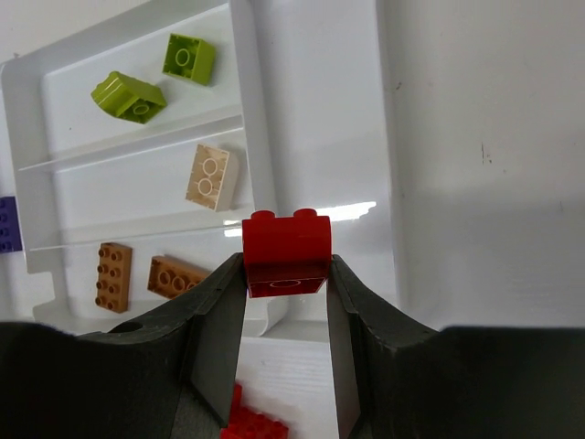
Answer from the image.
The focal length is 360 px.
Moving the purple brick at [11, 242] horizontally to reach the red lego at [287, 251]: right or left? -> Right
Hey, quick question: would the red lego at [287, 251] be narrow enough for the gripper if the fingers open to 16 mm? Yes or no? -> No
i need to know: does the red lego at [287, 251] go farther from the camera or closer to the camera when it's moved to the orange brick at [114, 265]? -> Farther
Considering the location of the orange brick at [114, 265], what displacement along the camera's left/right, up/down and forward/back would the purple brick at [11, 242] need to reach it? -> 151 mm right, 17 mm down, 64 mm back
